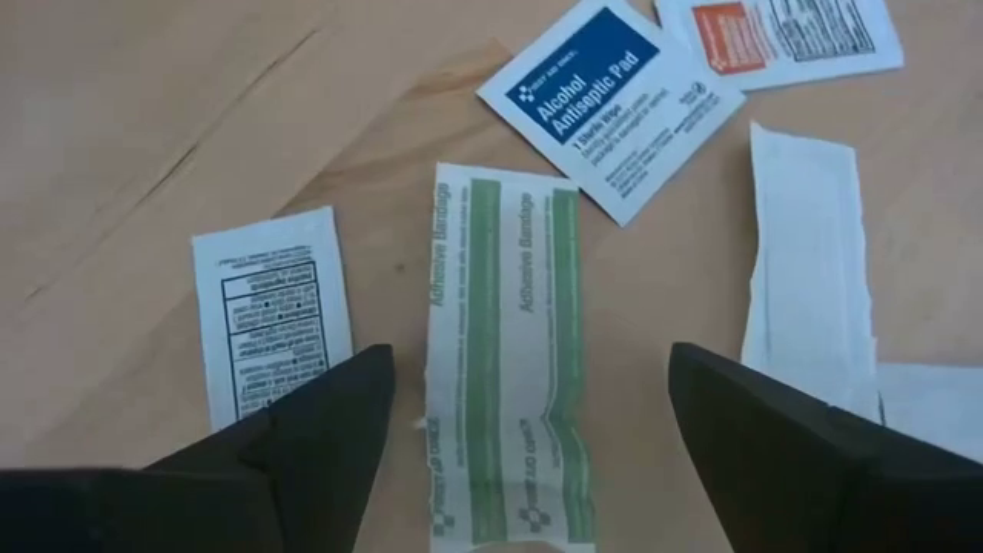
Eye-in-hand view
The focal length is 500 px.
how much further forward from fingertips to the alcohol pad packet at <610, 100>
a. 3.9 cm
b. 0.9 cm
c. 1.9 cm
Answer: a
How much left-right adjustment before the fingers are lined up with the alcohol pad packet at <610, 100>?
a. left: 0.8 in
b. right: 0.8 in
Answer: b
